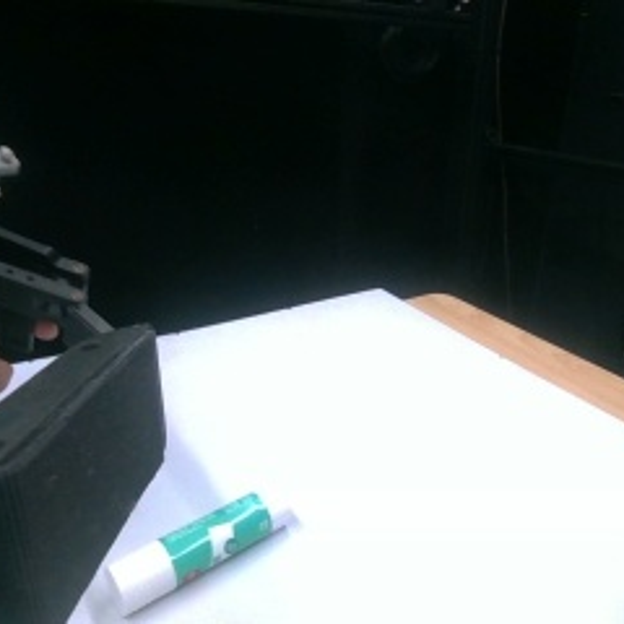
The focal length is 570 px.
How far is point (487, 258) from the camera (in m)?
1.514
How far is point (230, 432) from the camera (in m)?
0.406
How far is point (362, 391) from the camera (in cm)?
46.4
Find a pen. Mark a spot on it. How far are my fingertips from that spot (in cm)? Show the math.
Where the fingertips would meet: at (397, 345), depth: about 11.2 cm
Pen: at (170, 562), depth: about 27.4 cm
Ahead = object depth - fingertip depth = 27.4 - 11.2 = 16.2 cm
Right of the fingertips: about -9.8 cm
Down from the fingertips: about 11.6 cm
Total distance = sqrt(ahead^2 + right^2 + down^2) = sqrt(16.2^2 + (-9.8)^2 + 11.6^2) = 22.2 cm
